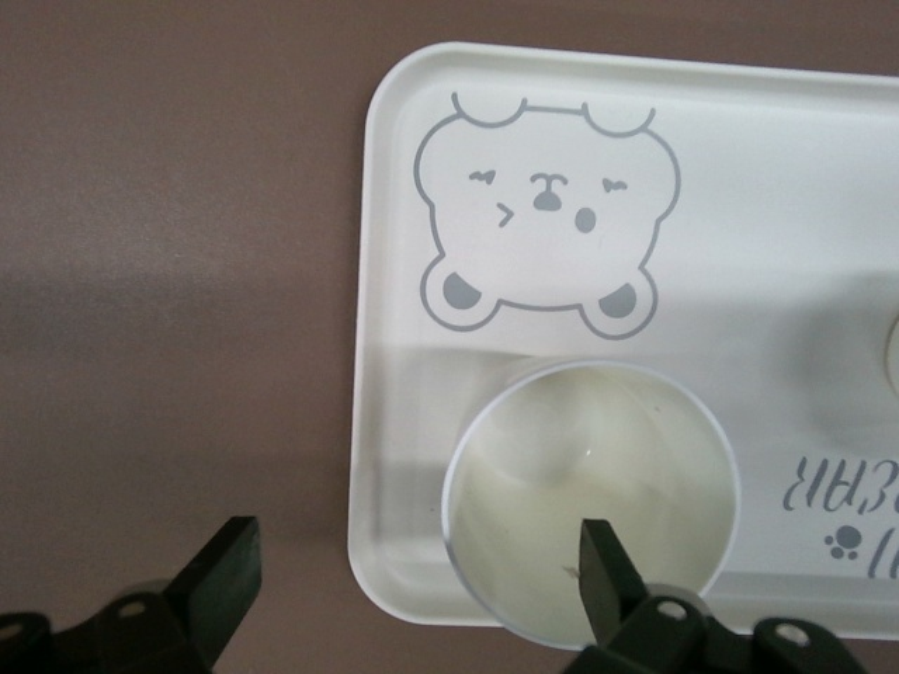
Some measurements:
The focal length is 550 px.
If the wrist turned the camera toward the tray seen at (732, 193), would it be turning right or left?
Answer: Right
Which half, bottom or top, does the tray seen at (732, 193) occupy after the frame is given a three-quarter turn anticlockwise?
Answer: Bottom
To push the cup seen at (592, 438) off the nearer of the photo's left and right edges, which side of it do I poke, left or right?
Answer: Left
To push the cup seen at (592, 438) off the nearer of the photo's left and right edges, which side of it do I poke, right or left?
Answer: Left
